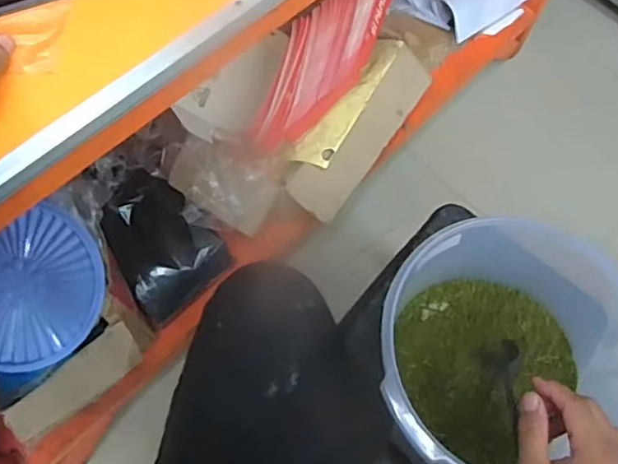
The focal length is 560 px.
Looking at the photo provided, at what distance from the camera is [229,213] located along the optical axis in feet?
3.314

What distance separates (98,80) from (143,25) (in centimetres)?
6.6

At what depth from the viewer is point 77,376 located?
88.2 cm

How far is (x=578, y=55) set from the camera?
1752mm

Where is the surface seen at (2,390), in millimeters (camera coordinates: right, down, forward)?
(-466, 237, 927)

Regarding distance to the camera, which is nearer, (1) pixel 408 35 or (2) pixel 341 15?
(2) pixel 341 15

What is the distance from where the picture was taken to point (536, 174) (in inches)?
80.00

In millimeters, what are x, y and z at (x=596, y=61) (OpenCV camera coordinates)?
(936, -556, 1727)

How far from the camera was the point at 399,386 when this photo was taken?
516mm

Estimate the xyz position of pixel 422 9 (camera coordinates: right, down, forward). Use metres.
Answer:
(0.265, -0.520, 1.254)

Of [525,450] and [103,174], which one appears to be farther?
[103,174]

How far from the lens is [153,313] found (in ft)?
3.382

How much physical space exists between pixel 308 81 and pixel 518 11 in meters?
0.742

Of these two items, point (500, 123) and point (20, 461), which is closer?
point (20, 461)

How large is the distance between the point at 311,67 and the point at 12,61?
1.904ft

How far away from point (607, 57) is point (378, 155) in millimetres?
1103

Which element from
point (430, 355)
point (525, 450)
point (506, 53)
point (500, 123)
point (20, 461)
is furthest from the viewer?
point (500, 123)

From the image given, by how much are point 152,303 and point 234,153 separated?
0.302 metres

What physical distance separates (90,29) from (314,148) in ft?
1.816

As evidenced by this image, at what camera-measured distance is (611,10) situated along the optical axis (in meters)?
1.595

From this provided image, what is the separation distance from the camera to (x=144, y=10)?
507 millimetres

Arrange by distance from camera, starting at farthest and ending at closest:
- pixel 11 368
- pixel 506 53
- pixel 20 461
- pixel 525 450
pixel 506 53 → pixel 20 461 → pixel 11 368 → pixel 525 450

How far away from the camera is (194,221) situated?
1046 millimetres
